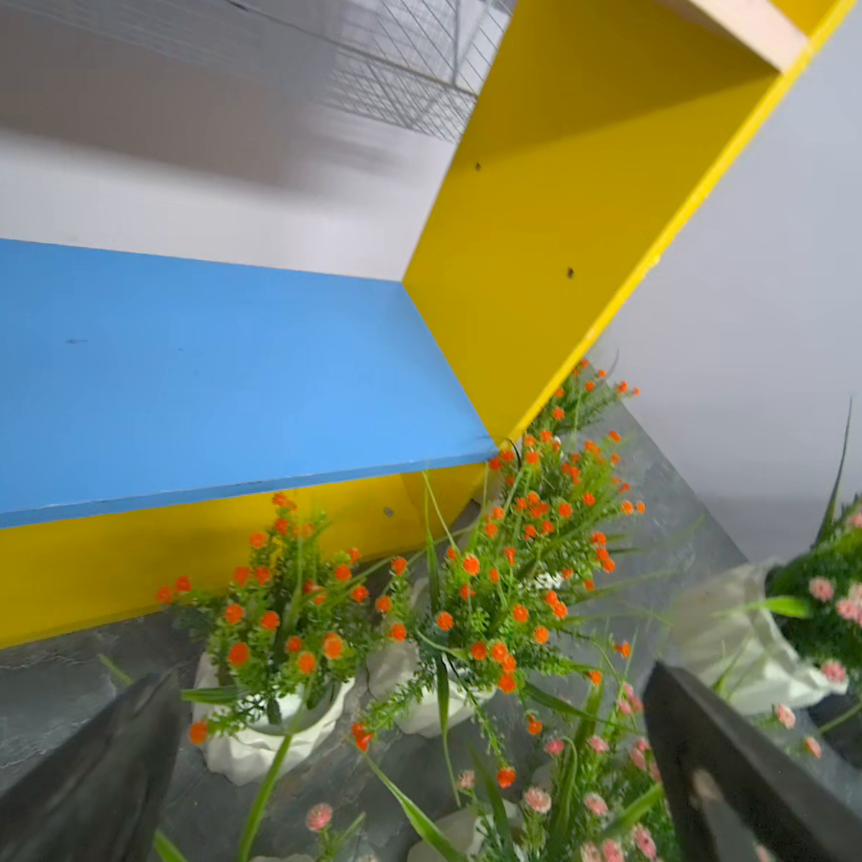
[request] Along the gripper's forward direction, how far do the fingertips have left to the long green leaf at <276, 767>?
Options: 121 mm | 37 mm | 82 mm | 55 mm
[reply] 55 mm
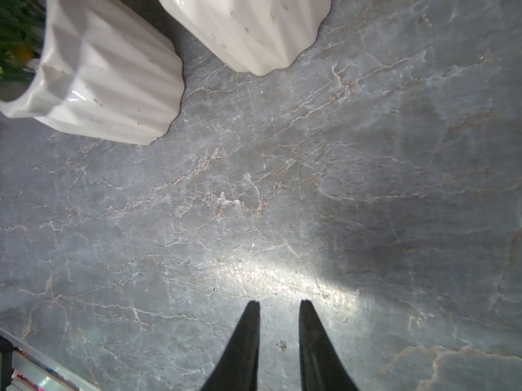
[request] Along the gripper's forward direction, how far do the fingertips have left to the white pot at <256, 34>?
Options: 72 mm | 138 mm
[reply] 72 mm
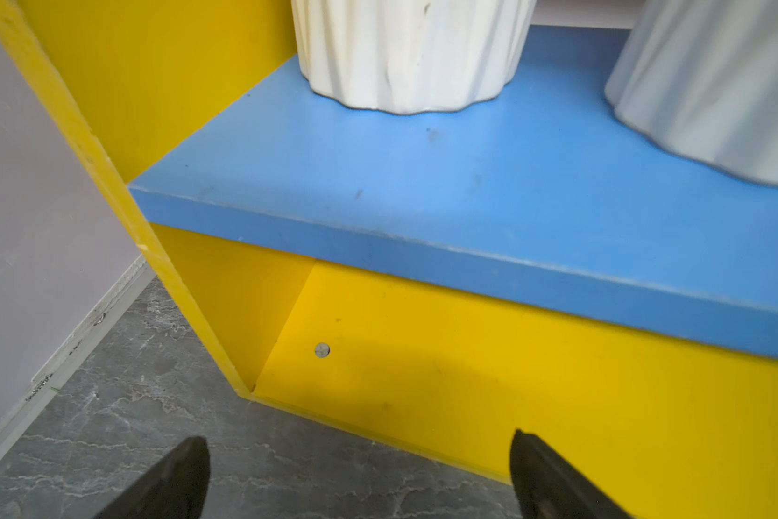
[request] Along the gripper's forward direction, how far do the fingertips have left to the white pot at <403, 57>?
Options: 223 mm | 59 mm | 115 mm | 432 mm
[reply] 59 mm
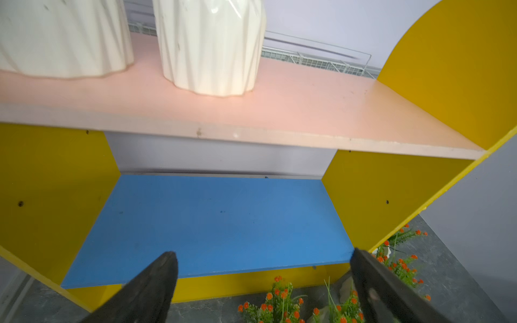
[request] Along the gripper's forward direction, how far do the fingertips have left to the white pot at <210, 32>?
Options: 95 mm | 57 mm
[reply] 95 mm
